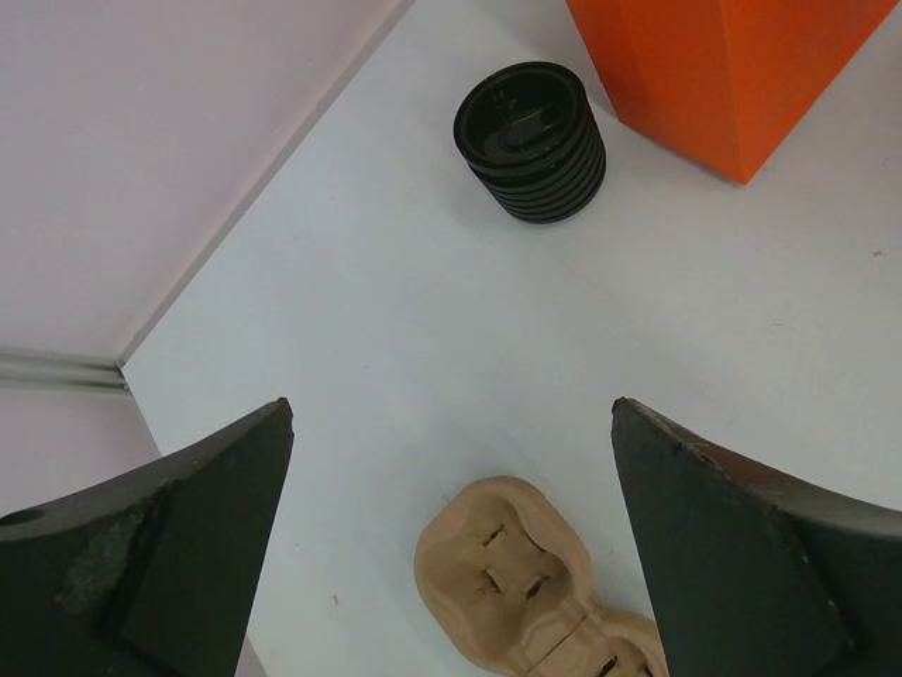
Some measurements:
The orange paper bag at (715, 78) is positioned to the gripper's right.
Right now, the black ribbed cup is 0.287 m from the gripper tips.
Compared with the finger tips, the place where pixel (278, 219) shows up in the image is higher.
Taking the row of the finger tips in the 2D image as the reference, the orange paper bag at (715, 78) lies above it.
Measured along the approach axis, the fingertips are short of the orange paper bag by 0.206 m.
